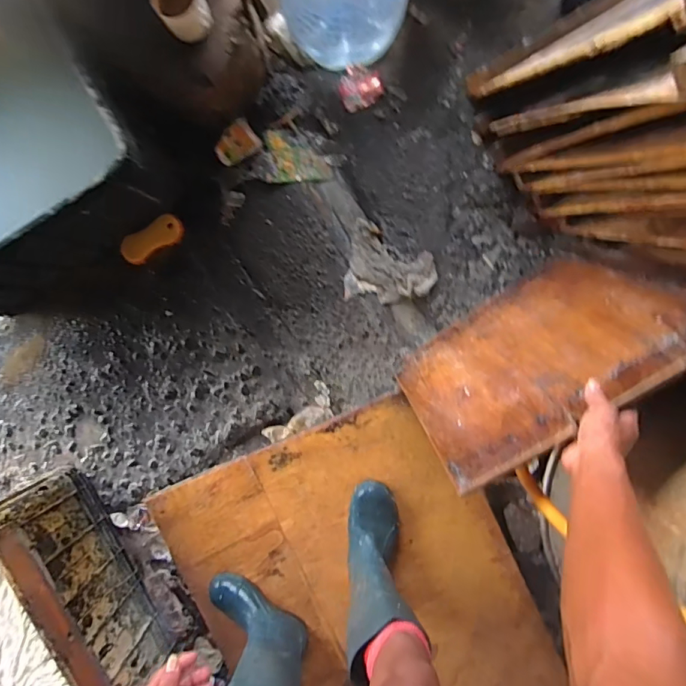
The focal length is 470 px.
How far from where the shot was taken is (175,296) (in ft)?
3.655

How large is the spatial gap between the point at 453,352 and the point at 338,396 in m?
0.293

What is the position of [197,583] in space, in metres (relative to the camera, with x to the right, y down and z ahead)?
(-0.374, 0.613, 1.130)

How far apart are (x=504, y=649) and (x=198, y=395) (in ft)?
3.095

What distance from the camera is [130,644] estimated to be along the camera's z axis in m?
1.012

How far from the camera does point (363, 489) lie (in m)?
1.061

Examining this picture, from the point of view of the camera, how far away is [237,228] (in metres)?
1.103

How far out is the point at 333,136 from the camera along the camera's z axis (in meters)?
1.087

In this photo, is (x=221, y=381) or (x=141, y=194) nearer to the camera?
(x=141, y=194)

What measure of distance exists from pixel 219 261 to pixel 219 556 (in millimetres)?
733

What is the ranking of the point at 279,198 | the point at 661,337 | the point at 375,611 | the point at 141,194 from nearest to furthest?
the point at 661,337 < the point at 375,611 < the point at 141,194 < the point at 279,198

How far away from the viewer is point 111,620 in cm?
100.2

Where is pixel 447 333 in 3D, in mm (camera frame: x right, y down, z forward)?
(228, -18, 1074)

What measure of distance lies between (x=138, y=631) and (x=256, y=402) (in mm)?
621

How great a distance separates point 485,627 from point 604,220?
942 mm

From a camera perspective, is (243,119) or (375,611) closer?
(375,611)

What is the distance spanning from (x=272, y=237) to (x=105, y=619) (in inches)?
37.51

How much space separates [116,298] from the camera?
111.8 centimetres

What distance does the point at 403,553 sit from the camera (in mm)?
1112

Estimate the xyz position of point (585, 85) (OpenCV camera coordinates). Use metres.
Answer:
(0.386, -0.413, 0.812)

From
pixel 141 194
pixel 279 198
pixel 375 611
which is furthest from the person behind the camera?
pixel 279 198

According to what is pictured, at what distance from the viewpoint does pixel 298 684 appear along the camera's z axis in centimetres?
90.2

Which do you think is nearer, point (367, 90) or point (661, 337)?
point (661, 337)
